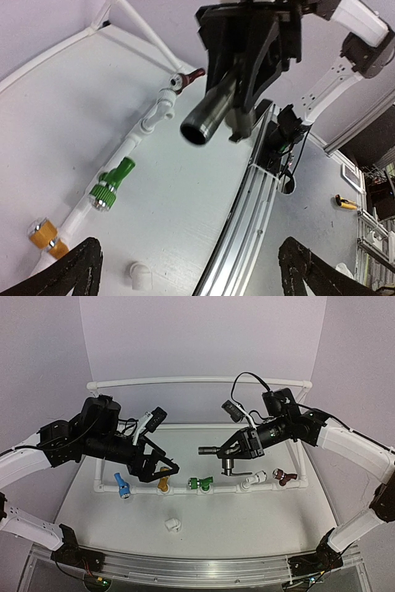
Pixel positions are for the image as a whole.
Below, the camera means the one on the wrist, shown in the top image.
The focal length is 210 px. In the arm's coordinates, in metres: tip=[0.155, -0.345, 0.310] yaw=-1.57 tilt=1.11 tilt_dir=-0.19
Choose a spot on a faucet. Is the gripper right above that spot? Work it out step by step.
Faucet: at (184, 80)
Spot straight below the gripper: (134, 266)
Gap right in the image ≈ 0.042 m
Gap up in the image ≈ 0.365 m
Image right, in the arm's axes = (cos(yaw), sin(yaw)) = (cos(-1.57), sin(-1.57)) = (0.001, -1.000)
Image up, in the arm's axes = (-sin(yaw), cos(yaw)) = (1.000, 0.001)
Move = gap right * image right + gap up * image up = 0.042 * (0.001, -1.000) + 0.365 * (1.000, 0.001) = (0.365, -0.042) m
Target = tip + move = (0.155, -0.345) + (0.365, -0.042) = (0.520, -0.387) m
Length of the move = sqrt(0.365^2 + (-0.042)^2) = 0.367 m
Lined up (within 0.02 m)? 0.367 >= 0.02, so no
